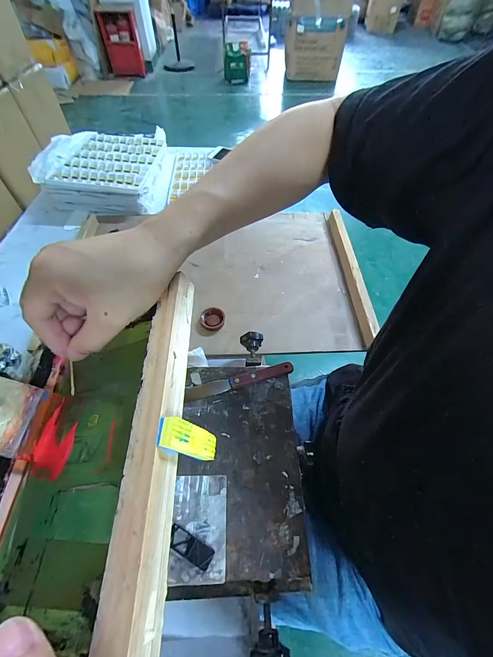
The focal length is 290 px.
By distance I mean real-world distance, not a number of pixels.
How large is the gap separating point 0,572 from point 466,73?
20.31 inches

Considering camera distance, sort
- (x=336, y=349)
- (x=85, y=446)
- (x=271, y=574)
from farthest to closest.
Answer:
1. (x=336, y=349)
2. (x=271, y=574)
3. (x=85, y=446)

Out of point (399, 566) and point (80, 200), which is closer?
point (399, 566)

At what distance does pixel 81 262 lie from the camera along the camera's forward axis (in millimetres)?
217

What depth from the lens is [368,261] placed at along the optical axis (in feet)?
5.222

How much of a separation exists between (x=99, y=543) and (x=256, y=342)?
32.0cm

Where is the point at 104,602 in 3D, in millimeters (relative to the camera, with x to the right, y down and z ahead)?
(-77, 149, 155)

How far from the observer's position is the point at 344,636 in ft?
1.180

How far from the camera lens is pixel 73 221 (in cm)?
73.3

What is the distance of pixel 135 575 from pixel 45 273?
0.661 feet

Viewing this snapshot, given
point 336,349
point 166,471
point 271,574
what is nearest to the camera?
point 166,471

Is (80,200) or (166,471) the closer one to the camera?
(166,471)

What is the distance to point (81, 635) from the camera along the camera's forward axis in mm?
175

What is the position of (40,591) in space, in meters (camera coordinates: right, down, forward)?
(-0.145, 0.186, 0.201)

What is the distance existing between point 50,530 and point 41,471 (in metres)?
0.058

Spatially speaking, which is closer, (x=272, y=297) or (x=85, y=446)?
(x=85, y=446)

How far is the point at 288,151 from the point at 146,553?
0.340m

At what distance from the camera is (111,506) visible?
0.209 metres

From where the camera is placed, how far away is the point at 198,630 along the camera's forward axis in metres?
0.326

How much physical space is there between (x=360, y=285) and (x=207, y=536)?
18.91 inches

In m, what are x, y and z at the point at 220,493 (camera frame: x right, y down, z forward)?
(-0.031, 0.193, 0.334)

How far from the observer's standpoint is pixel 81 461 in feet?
0.811

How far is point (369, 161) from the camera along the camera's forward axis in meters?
0.264
